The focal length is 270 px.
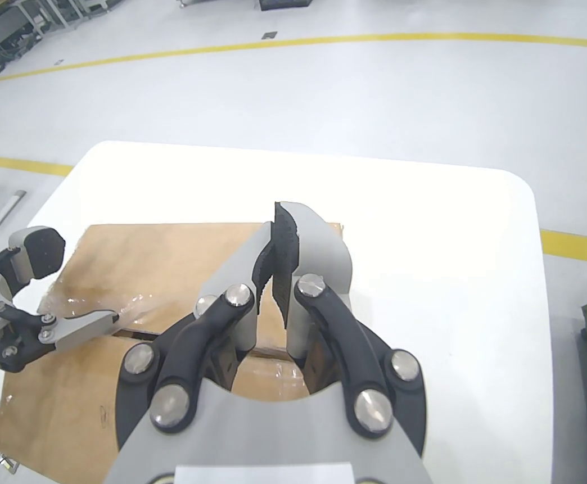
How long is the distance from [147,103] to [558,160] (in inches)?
94.94

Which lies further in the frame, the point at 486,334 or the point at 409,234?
the point at 409,234

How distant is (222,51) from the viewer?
1.988 metres

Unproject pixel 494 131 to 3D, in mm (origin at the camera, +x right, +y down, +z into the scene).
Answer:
(938, -514, 1214)

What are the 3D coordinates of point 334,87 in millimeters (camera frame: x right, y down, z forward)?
(241, -920, 1548)

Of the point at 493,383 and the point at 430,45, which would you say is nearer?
the point at 493,383

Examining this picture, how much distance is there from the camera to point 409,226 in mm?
418

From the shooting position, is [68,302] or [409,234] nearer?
[68,302]

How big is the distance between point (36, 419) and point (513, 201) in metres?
0.631

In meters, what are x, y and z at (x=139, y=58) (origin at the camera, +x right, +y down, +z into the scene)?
(-1.410, -1.665, 2.211)

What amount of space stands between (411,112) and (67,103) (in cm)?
272.3

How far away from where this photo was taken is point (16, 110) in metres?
2.226

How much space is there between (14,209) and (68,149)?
52.9cm

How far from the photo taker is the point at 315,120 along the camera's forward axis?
144.1cm

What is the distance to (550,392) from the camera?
29.6cm

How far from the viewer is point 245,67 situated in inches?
71.83

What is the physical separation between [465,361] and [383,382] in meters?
0.335

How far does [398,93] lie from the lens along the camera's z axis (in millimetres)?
1436

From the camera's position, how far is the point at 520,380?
30.7 cm

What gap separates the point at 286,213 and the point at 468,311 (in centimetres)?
35.0

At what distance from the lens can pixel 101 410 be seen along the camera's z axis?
0.697 ft

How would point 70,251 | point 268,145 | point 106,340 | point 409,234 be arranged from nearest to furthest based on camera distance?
1. point 106,340
2. point 409,234
3. point 70,251
4. point 268,145

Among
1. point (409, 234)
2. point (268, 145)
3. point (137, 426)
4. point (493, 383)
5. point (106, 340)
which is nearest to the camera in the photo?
point (137, 426)
